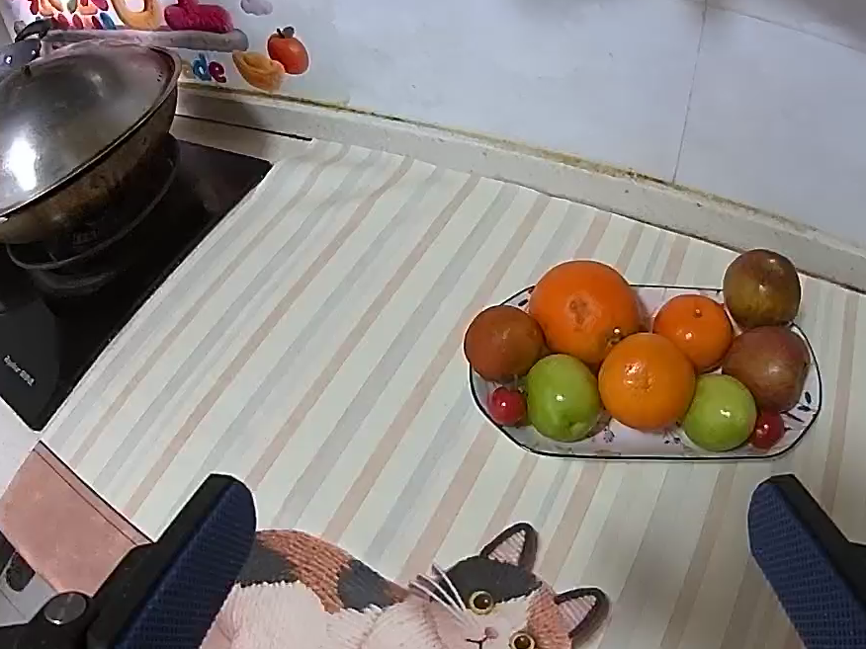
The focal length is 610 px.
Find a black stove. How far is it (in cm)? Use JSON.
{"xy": [36, 311], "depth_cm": 52.8}
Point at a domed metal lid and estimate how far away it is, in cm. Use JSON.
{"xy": [51, 120], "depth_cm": 44.9}
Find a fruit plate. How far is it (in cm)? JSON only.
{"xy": [612, 441], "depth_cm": 42.4}
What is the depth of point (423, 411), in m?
0.457
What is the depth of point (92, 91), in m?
0.484
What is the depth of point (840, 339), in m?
0.484
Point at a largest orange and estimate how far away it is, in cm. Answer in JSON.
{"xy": [584, 306], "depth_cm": 42.0}
